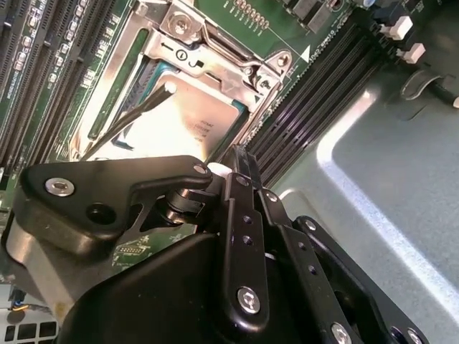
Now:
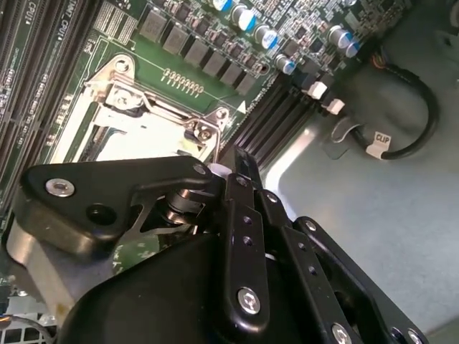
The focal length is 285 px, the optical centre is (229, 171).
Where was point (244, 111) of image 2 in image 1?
[308, 59]
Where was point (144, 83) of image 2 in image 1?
[204, 8]
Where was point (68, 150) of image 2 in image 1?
[107, 95]
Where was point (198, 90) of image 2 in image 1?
[262, 25]
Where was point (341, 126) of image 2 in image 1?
[415, 81]
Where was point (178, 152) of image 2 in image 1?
[233, 102]
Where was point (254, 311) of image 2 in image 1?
on the gripper
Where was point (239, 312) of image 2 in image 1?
on the gripper
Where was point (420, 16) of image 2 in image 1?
out of view
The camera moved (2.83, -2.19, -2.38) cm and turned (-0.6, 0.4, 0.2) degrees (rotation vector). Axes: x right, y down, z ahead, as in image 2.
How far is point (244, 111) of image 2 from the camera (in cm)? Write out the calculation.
In image 1: (308, 59)
Lens distortion: small
Corrected for the turn = (308, 59) rotated by (0.6, -0.4, -0.2) degrees = (306, 55)
Shift in x = 306 - 244 = 62 px
Pixels from centre = 306 - 229 = 77 px
Depth = (focal length × move right - pixels from centre × move ahead) / shift = (285 × 2.83 - 77 × (-2.38)) / 62 = (806.55 - (-183.26)) / 62 = 989.81 / 62 = 16.0 cm
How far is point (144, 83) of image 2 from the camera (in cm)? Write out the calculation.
In image 1: (204, 8)
Lens distortion: small
Corrected for the turn = (204, 8) rotated by (0.6, -0.4, -0.2) degrees = (201, 4)
Shift in y = 4 - 83 = -79 px
Pixels from centre = 4 - 171 = -167 px
Depth = (focal length × move down - pixels from centre × move ahead) / shift = (285 × (-2.19) - (-167) × (-2.38)) / (-79) = (-624.15 - 397.46) / (-79) = -1021.61 / (-79) = 12.9 cm
